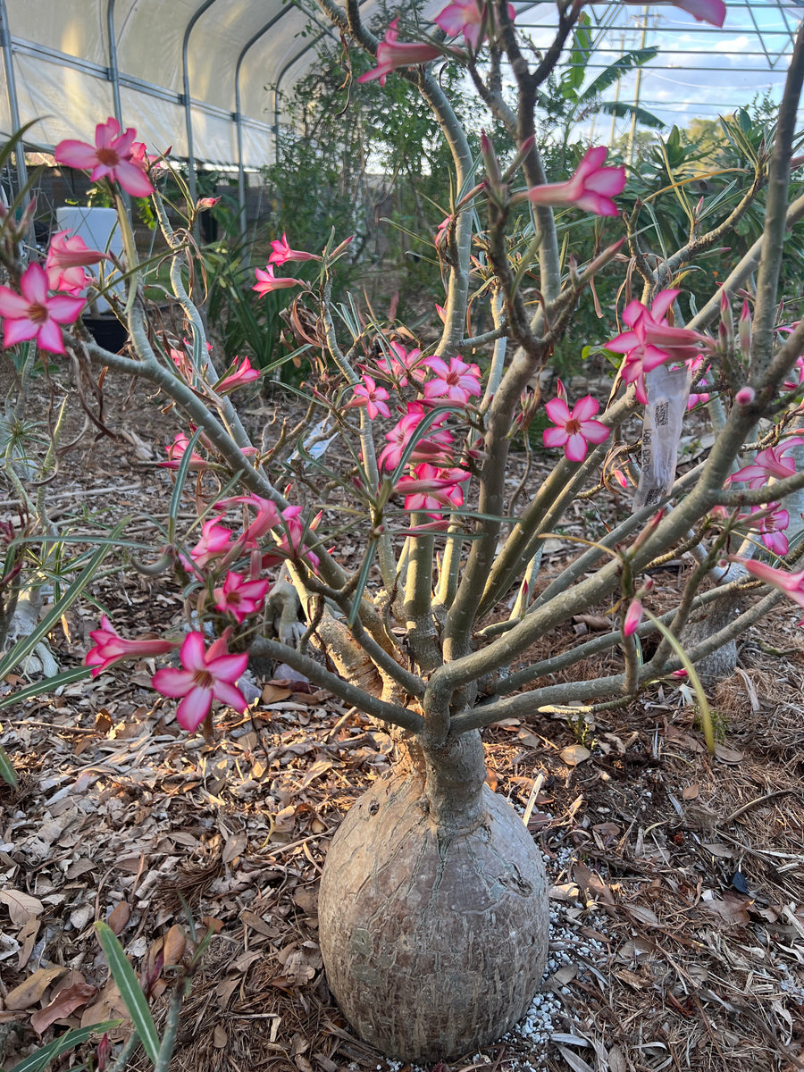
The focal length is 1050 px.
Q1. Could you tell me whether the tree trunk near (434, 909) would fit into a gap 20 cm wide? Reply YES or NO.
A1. NO

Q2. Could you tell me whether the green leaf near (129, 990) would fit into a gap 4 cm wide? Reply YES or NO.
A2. YES

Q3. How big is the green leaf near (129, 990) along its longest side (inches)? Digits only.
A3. 5.0

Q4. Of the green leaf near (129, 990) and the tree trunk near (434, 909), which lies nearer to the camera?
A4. green leaf

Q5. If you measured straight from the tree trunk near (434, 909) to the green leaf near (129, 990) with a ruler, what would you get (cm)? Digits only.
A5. 40.8

